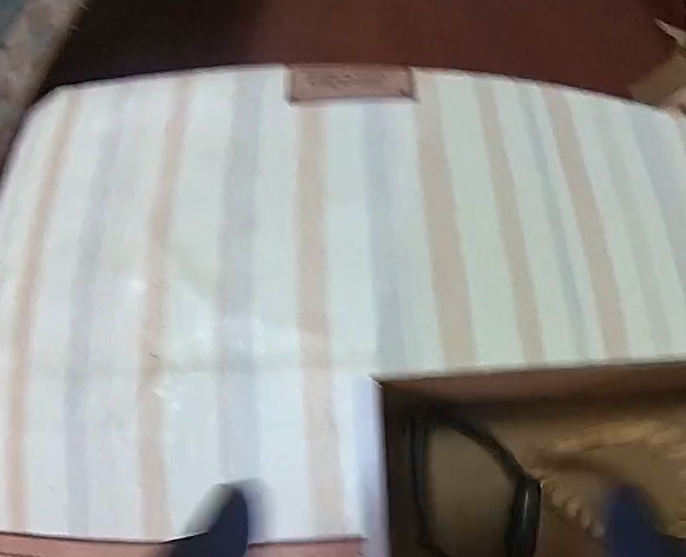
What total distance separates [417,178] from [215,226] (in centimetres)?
10.7

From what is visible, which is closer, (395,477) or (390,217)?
(395,477)

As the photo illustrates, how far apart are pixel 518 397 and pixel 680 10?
1.29 m

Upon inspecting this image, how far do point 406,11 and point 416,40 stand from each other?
9.9cm

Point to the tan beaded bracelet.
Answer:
(633, 456)

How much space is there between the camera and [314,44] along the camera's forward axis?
0.92 meters

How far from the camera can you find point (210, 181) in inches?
10.63

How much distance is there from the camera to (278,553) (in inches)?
7.82

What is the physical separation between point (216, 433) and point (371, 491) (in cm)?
10.1

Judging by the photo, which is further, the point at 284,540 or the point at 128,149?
the point at 128,149

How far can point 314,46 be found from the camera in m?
0.92

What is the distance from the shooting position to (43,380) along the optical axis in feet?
0.76

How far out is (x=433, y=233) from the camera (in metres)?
0.26

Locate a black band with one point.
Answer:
(472,507)

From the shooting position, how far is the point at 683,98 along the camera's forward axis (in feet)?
2.01

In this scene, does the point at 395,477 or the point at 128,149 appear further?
the point at 128,149

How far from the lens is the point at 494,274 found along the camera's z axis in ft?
0.81

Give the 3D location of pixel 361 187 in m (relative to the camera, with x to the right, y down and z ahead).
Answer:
(0.009, -0.047, 0.266)

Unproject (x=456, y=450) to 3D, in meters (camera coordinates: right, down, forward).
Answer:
(0.049, 0.075, 0.211)
